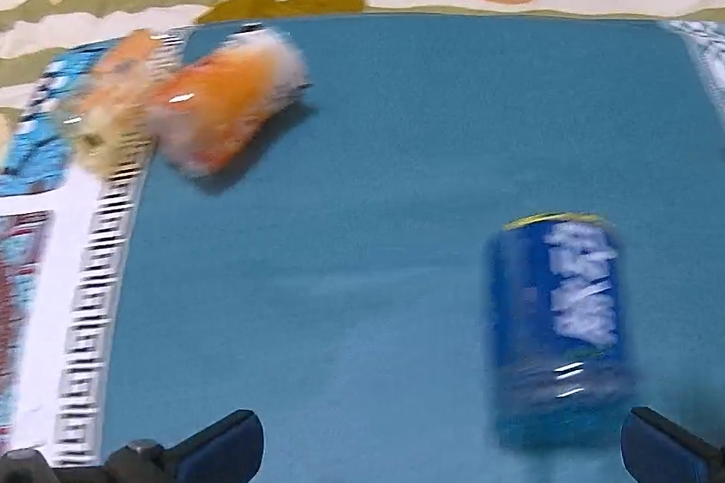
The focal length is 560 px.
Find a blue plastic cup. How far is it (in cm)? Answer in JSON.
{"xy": [558, 330], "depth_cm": 21.1}
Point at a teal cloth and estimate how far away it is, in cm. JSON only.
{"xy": [379, 217], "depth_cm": 30.0}
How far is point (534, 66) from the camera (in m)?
0.361
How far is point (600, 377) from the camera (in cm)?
20.6
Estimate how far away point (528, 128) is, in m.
0.334
